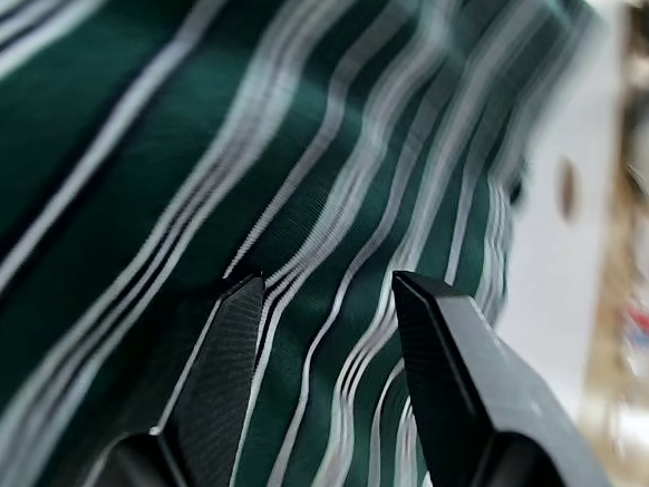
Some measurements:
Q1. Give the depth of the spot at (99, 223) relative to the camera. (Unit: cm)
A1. 7.0 centimetres

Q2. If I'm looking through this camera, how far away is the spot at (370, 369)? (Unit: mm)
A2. 116 millimetres

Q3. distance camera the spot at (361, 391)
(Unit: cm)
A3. 12.1 centimetres

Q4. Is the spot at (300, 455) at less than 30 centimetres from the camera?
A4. yes

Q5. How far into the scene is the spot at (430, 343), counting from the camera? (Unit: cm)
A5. 6.7 centimetres

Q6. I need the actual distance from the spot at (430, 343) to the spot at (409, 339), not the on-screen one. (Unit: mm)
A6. 20 millimetres

